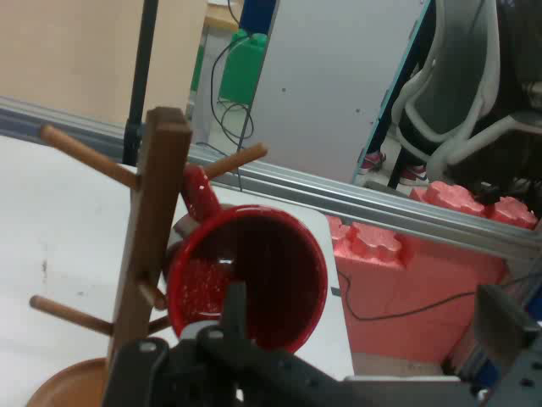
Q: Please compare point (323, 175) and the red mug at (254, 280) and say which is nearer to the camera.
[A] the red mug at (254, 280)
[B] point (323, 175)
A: A
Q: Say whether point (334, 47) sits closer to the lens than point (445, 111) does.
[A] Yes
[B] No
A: A
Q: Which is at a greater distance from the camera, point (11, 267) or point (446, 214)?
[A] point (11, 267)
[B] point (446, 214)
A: B
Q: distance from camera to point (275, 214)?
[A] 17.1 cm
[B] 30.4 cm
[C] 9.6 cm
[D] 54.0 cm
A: B
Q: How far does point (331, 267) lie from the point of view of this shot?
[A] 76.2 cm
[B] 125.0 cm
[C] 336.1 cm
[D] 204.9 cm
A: A
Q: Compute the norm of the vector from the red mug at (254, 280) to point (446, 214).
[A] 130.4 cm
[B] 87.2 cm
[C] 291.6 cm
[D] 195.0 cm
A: B
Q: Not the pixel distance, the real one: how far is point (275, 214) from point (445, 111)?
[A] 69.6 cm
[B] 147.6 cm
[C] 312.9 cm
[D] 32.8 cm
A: B
